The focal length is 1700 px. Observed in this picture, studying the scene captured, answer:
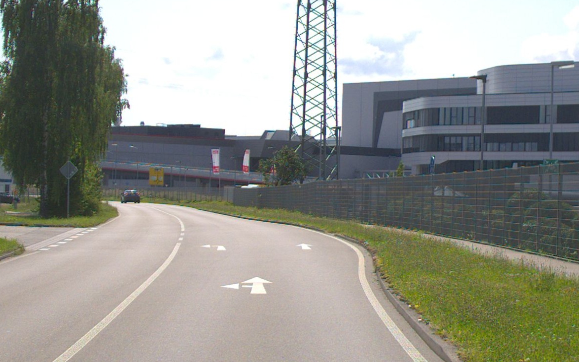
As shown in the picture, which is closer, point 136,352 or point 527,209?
point 136,352

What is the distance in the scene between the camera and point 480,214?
52.6 m

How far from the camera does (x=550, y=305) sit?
761 inches

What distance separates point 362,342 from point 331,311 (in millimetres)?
4107

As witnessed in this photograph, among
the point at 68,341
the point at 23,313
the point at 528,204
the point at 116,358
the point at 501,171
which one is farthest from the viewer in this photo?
the point at 501,171

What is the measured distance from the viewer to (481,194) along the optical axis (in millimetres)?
52401

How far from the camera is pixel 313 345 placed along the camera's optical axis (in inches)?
669

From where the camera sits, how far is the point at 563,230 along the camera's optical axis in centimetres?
3889

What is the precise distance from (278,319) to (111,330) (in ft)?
7.81

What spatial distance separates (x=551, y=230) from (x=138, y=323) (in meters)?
22.4

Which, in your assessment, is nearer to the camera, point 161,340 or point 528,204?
point 161,340

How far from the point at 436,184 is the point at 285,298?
3898 cm

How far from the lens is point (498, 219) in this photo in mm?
48653

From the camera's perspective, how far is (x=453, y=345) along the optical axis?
52.8 feet

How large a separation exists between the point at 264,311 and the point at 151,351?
518 centimetres

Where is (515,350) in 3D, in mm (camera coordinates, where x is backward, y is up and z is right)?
(-14809, -1474, 1979)

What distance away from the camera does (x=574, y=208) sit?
1479 inches

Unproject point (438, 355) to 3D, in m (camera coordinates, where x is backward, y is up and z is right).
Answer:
(-15.99, -1.63, 1.41)

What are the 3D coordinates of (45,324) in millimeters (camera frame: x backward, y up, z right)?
(-19409, -1622, -2782)

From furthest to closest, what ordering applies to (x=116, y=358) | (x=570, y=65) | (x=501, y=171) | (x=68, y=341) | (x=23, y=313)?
(x=570, y=65), (x=501, y=171), (x=23, y=313), (x=68, y=341), (x=116, y=358)

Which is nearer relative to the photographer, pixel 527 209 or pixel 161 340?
pixel 161 340

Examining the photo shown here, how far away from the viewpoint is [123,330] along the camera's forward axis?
18853 mm

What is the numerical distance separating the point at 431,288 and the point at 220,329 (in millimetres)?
4803
